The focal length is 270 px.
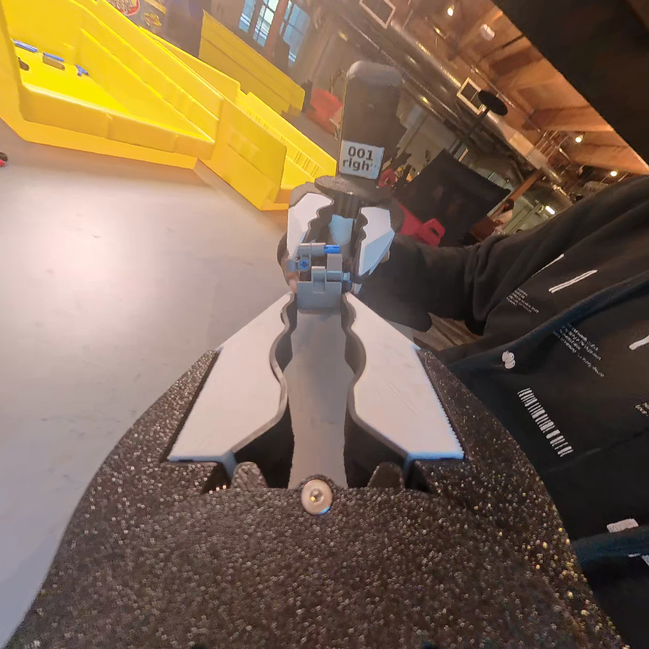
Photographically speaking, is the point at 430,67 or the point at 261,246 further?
the point at 430,67

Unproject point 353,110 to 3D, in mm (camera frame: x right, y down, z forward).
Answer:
(24, -177, 225)

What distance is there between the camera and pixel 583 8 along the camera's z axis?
2.624m

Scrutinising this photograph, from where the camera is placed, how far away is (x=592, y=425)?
0.179m

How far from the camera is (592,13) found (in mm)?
2623

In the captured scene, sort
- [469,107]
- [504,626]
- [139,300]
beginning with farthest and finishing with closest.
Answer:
1. [469,107]
2. [139,300]
3. [504,626]

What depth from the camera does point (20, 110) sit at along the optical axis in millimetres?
227

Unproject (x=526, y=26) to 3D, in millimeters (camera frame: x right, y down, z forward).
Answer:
(2152, -3173, 2896)

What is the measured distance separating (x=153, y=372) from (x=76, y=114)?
264 millimetres

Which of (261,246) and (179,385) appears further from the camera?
(261,246)

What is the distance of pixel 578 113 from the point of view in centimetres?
438.8

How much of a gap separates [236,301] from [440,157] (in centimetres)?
145.1

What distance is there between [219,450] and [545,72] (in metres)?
6.407

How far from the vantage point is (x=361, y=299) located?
0.378m

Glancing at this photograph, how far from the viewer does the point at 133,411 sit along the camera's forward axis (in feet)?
0.490

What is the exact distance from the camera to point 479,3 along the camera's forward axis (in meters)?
3.796

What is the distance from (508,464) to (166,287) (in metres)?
0.243
